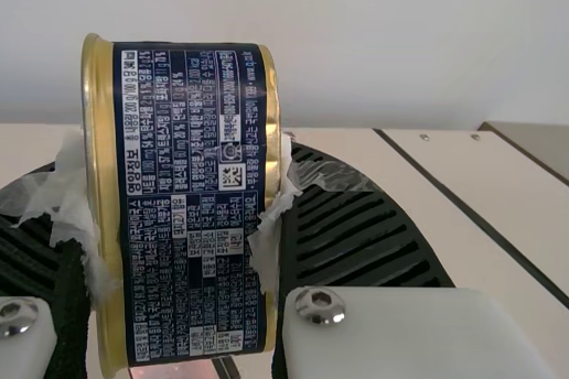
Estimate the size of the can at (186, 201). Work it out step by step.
Actual size ~ 8.0 cm
Edge pixels: (177, 43), (195, 358)
Size in the image = sqrt((195 - 177)**2 + (358 - 43)**2) = 316 px
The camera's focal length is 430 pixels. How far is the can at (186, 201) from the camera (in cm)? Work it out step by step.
Depth = focal length * actual size / size in the image = 430 * 8.0 / 316 = 10.9 cm
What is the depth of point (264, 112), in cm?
10.4
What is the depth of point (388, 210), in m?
0.097
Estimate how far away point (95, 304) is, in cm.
10.3
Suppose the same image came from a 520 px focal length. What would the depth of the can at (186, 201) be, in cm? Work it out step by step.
Depth = focal length * actual size / size in the image = 520 * 8.0 / 316 = 13.2 cm
